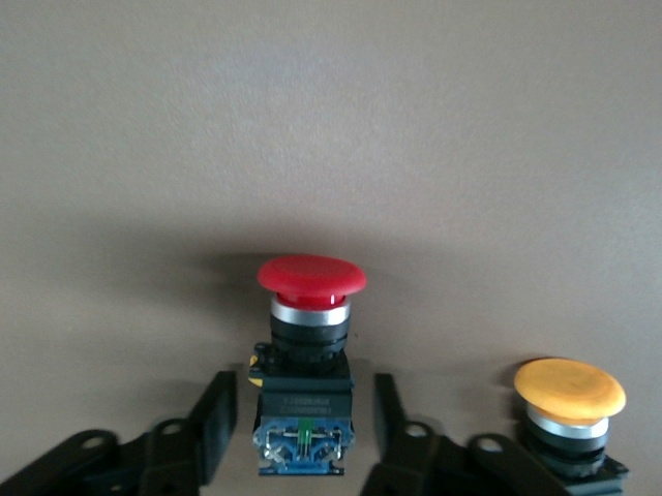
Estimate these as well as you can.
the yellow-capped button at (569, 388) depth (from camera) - 16 cm
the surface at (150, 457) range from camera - 10 cm
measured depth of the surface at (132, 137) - 15 cm
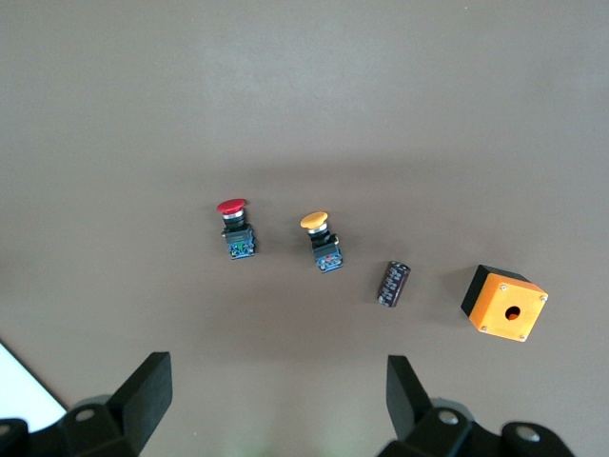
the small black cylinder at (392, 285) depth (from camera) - 53 cm
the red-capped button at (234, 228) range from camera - 50 cm
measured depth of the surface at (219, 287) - 55 cm
